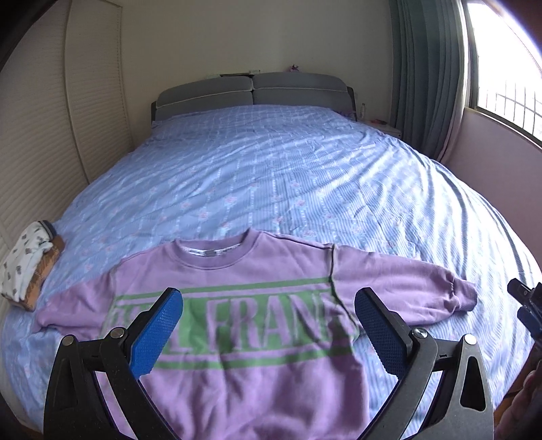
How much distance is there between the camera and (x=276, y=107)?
4.557ft

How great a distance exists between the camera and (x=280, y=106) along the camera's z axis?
4.642 feet

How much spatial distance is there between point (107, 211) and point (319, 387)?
26.08 inches

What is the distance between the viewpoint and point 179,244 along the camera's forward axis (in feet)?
1.15

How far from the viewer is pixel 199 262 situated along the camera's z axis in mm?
327

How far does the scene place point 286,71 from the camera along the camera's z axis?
1.51 metres

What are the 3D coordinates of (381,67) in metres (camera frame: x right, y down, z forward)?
(1.255, -1.806, 1.516)

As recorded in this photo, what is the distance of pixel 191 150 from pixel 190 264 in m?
0.68

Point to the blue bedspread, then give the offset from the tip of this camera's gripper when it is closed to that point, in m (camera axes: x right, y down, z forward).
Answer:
(271, 176), offset (0.008, -0.178, 0.415)

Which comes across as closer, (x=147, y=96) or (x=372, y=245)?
(x=372, y=245)

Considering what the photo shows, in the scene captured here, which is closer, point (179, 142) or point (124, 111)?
point (179, 142)

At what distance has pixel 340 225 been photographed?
0.39 m

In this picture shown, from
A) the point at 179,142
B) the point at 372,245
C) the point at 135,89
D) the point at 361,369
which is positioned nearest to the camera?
the point at 361,369

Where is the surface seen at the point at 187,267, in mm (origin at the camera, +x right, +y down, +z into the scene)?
(-132, 62, 321)

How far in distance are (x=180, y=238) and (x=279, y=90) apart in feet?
5.54

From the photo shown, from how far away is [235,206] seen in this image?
0.44 m

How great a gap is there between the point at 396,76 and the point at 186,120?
2.17 m

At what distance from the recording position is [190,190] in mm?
517

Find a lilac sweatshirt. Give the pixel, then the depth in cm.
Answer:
(250, 270), 31.3 cm
